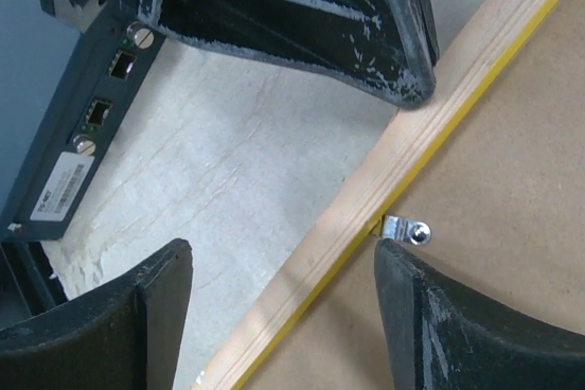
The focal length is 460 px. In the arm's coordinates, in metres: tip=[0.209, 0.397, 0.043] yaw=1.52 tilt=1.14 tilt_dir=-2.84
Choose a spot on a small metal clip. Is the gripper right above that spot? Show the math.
Small metal clip: pixel (403, 230)
Spot straight below the gripper: (309, 249)
Error right in the image ≈ 0.032 m
Error up in the image ≈ 0.006 m
Image right, in the arm's axes = (cos(yaw), sin(yaw)) = (cos(1.52), sin(1.52)) = (0.051, 0.999)
Image up, in the arm's axes = (-sin(yaw), cos(yaw)) = (-0.999, 0.051)
Move = error right × image right + error up × image up = 0.032 × (0.051, 0.999) + 0.006 × (-0.999, 0.051) = (-0.004, 0.032) m
Goal = tip + move = (0.209, 0.397) + (-0.004, 0.032) = (0.205, 0.429) m
Distance to move = √((-0.004)² + 0.032²) = 0.032 m
Lined up (within 0.02 m)? 0.032 ≥ 0.02, so no
